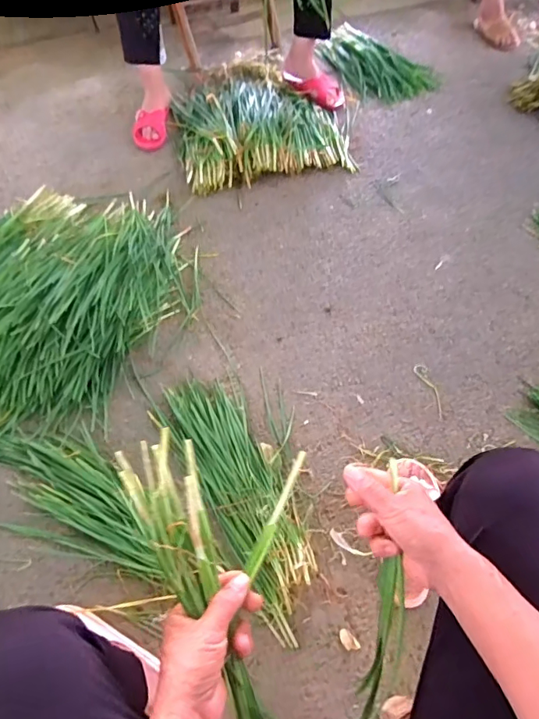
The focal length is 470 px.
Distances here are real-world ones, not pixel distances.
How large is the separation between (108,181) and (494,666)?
137.0cm

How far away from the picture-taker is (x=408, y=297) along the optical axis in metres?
1.09

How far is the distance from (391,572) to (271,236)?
92.3 cm

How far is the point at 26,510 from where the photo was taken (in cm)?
81.4

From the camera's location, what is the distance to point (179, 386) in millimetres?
948

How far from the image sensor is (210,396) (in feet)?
3.09

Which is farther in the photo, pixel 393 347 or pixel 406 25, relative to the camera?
pixel 406 25

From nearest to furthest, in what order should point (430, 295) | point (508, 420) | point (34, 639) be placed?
point (34, 639) → point (508, 420) → point (430, 295)

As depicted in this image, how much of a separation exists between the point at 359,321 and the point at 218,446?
432 millimetres

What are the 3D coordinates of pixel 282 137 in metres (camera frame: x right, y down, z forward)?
(0.037, -0.622, 1.327)

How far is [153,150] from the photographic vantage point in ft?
4.61

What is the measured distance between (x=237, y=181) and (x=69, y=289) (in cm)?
56.2

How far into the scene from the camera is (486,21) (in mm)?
1833

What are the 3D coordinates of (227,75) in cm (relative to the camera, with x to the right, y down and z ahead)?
(-14.2, -96.0, 160.5)

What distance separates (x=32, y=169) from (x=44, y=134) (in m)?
0.16

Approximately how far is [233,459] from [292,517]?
0.15 m

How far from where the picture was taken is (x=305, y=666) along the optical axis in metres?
0.71

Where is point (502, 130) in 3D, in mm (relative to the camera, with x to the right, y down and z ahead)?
(703, -688, 1420)

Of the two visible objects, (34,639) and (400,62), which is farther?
(400,62)

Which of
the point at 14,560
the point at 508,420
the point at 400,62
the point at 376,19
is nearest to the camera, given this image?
the point at 14,560

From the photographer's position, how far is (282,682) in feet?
2.31

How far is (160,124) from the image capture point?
4.591 feet
